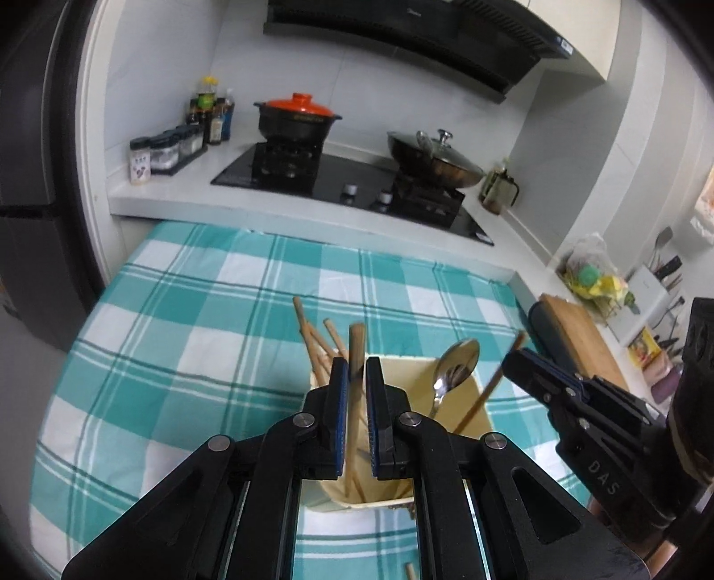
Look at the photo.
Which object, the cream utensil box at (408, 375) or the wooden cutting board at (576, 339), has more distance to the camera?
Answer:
the wooden cutting board
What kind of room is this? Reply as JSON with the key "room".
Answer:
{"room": "kitchen"}
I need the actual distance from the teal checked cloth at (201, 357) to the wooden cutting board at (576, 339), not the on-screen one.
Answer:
around 66.5 cm
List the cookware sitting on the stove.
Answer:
black pot with orange lid, lidded wok
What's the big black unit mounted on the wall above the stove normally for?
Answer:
extracting cooking smoke and fumes
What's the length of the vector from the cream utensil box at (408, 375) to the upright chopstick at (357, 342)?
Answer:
around 16.9 cm
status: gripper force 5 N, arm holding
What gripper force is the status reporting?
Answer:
5 N
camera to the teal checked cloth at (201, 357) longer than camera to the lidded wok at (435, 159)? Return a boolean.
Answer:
false
